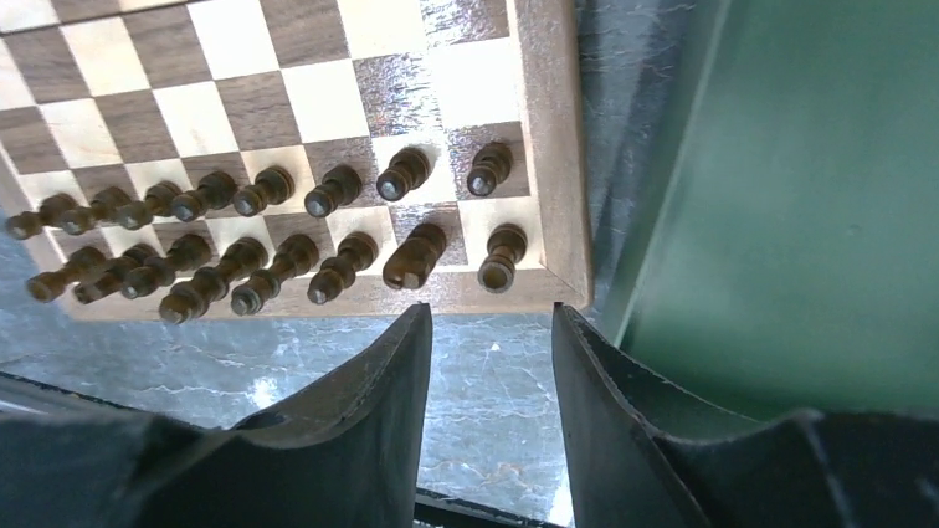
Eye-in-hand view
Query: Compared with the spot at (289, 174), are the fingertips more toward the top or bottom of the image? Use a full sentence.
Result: The fingertips are closer to the bottom edge than the spot at (289, 174).
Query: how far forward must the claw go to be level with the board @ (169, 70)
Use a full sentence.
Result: In the pointing direction, the distance still to close between the jaws and the board @ (169, 70) is 11.5 cm.
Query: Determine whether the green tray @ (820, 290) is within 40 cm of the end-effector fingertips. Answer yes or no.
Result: yes
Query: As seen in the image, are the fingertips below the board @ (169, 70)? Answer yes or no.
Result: Yes.
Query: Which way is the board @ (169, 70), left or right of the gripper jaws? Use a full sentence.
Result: Horizontally, the board @ (169, 70) is offset from the gripper to the left.
